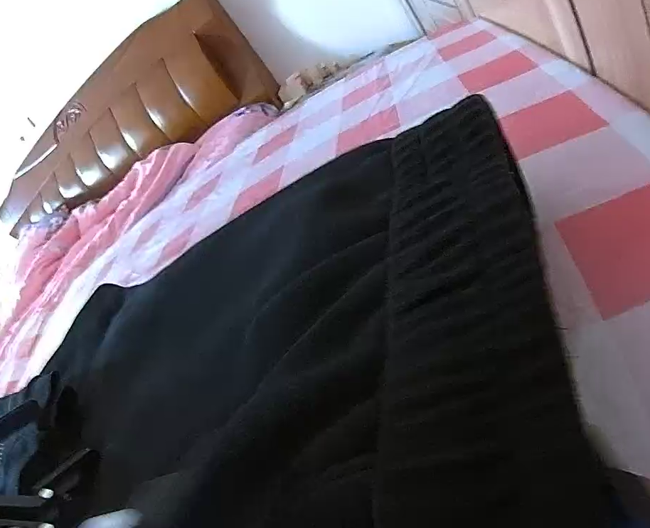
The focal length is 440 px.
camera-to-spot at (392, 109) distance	14.2 in
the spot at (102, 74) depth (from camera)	66.6 in
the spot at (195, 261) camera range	11.6 in
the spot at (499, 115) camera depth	10.0 in
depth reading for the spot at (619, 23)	6.3 in
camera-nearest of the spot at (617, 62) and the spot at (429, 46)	the spot at (617, 62)
